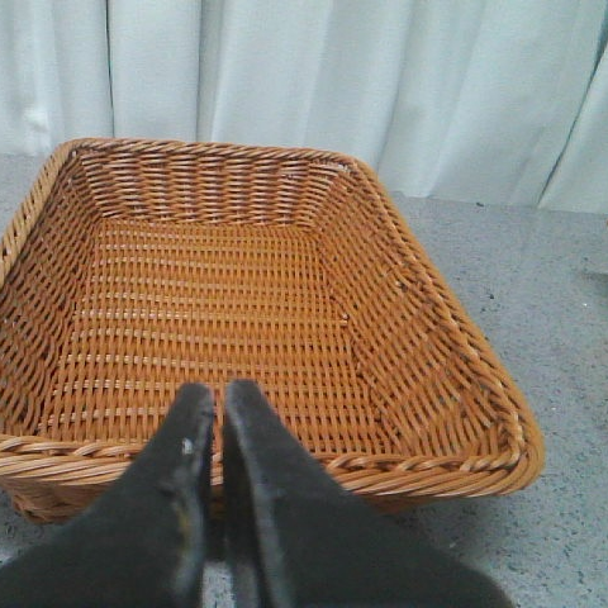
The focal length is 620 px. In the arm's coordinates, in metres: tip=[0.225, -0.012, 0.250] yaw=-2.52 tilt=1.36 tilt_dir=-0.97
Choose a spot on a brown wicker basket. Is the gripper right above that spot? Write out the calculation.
Brown wicker basket: pixel (3, 443)
Going straight down, the gripper lands: below the picture
Gap right in the picture ≈ -0.061 m
Gap up in the picture ≈ 0.068 m
Picture right, in the arm's axes = (cos(yaw), sin(yaw)) = (cos(-2.52), sin(-2.52)) = (-0.813, -0.582)
Picture up, in the arm's axes = (-sin(yaw), cos(yaw)) = (0.582, -0.813)
Move = gap right × picture right + gap up × picture up = -0.061 × (-0.813, -0.582) + 0.068 × (0.582, -0.813) = (0.089, -0.020) m
Goal = tip + move = (0.225, -0.012) + (0.089, -0.020) = (0.314, -0.032) m
Length of the move = √(0.089² + (-0.020)²) = 0.091 m
Lined up (within 0.02 m)? 0.091 ≥ 0.02, so no
